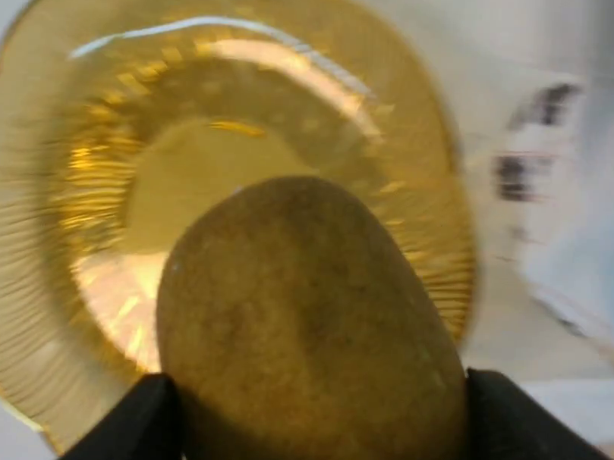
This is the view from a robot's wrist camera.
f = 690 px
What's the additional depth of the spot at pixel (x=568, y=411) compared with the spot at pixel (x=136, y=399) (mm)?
It's 131 millimetres farther away.
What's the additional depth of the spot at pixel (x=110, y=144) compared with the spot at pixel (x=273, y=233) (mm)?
It's 245 millimetres farther away.
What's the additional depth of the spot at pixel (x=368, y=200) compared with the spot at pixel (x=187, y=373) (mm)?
It's 209 millimetres farther away.
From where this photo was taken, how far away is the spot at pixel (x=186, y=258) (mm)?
115 millimetres, roughly.
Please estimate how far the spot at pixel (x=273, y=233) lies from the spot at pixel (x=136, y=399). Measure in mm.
33 millimetres
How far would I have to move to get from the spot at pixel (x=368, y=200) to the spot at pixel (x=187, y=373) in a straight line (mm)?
~217 millimetres
